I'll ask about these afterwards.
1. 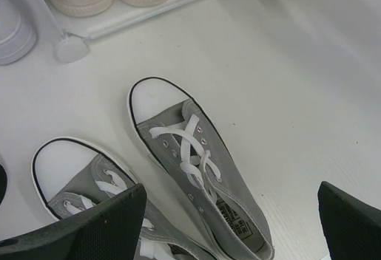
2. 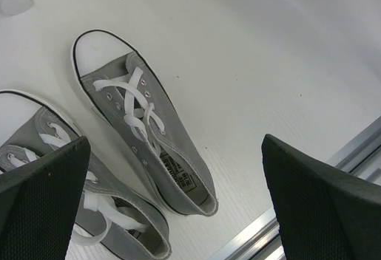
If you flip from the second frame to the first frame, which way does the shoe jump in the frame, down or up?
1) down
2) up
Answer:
1
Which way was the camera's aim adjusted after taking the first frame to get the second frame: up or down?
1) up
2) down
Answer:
2
